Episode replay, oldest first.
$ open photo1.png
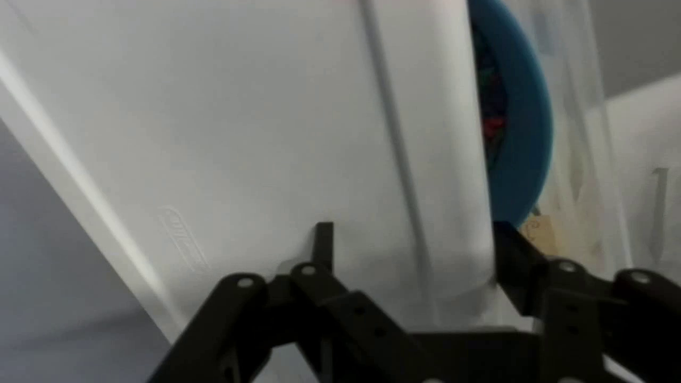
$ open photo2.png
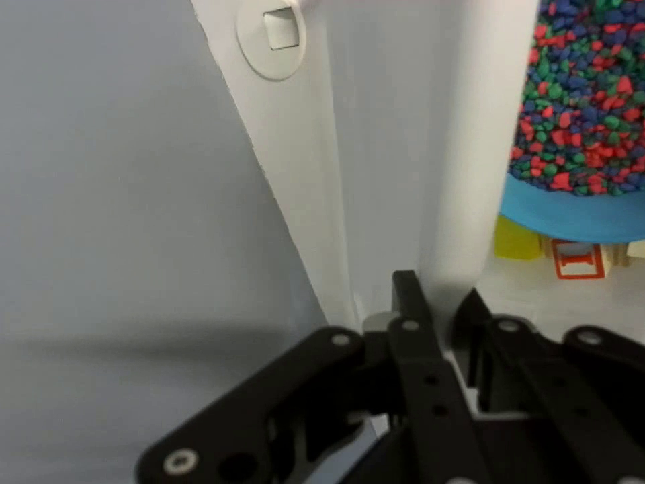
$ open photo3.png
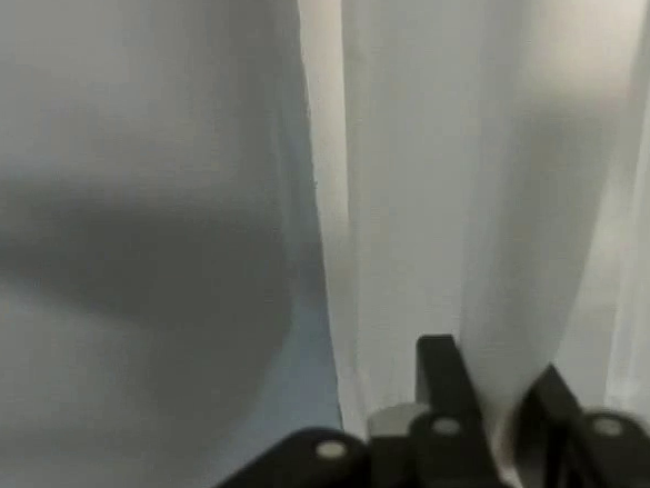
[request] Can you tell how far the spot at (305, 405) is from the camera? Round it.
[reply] The camera is 47 cm from the spot at (305, 405).
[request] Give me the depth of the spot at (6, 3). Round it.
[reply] 30 cm.
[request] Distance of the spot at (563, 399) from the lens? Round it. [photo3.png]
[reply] Around 14 cm.
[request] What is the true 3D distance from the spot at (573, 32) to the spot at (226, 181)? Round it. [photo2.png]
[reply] About 31 cm, straight-line.
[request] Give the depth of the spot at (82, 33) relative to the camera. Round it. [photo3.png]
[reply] 33 cm from the camera.
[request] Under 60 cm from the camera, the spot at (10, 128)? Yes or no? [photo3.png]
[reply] Yes.
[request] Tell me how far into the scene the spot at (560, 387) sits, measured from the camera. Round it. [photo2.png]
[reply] Looks like 9 cm.
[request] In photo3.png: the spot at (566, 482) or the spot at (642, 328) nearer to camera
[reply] Closer: the spot at (566, 482)
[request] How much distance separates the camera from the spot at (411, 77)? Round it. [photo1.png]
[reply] The camera is 12 cm from the spot at (411, 77).
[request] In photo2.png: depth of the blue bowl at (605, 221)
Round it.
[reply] Maybe 29 cm.
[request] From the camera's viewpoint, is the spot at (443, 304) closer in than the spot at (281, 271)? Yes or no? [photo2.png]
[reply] Yes.
